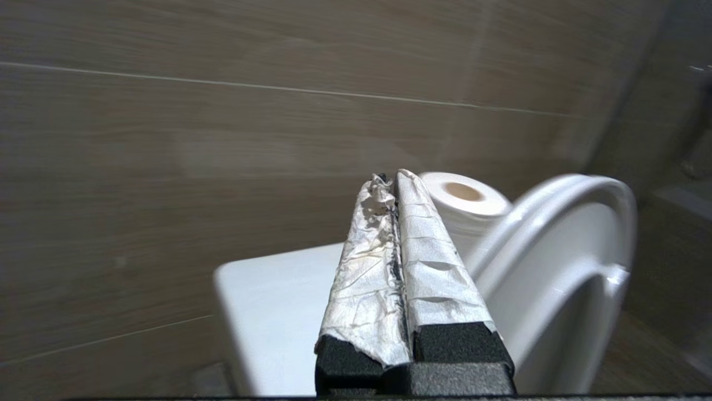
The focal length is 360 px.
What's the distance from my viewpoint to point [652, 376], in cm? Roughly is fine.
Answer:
Seen from the camera, point [652, 376] lies at a depth of 69 centimeters.
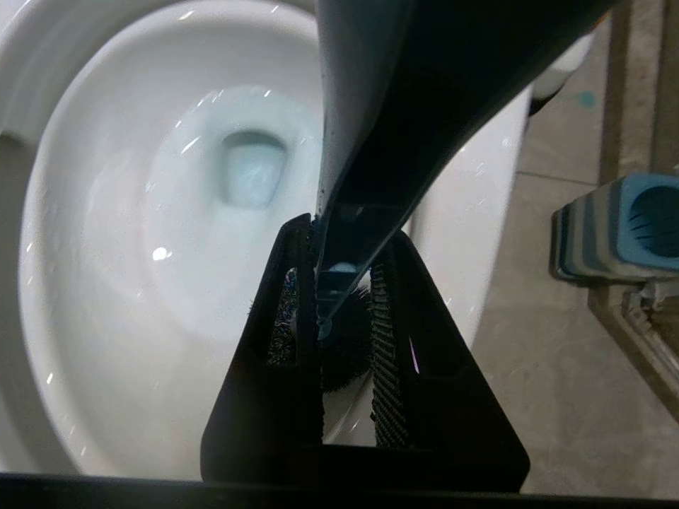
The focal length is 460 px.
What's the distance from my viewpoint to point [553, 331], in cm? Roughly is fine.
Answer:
Seen from the camera, point [553, 331] lies at a depth of 66 centimeters.
